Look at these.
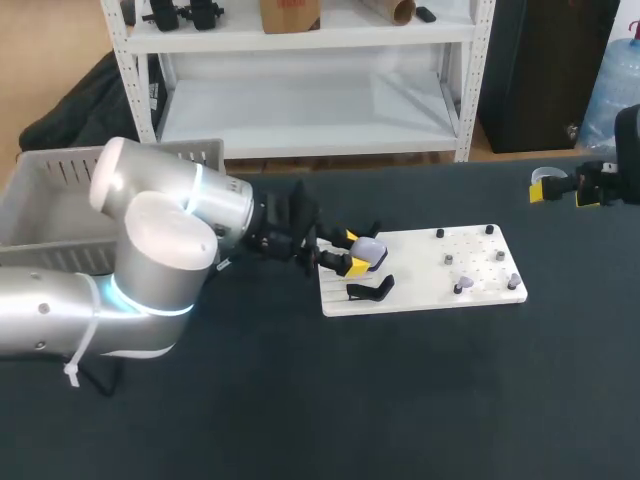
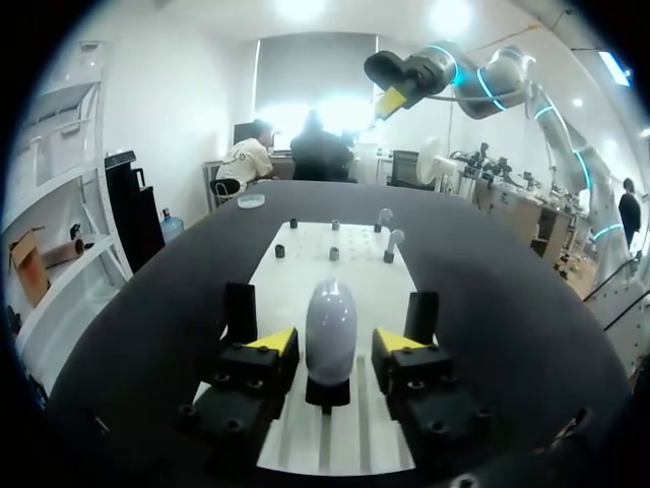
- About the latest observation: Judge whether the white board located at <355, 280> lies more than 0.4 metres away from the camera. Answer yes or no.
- no
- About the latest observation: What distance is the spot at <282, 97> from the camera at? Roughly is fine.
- 2.1 metres
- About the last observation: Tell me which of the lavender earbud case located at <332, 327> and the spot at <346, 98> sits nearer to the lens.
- the lavender earbud case located at <332, 327>
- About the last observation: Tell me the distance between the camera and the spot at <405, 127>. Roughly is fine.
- 2.2 metres
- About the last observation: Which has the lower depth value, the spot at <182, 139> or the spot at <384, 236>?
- the spot at <384, 236>
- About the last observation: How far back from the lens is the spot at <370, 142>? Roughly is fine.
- 2.3 metres
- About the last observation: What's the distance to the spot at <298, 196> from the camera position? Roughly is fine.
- 0.5 metres
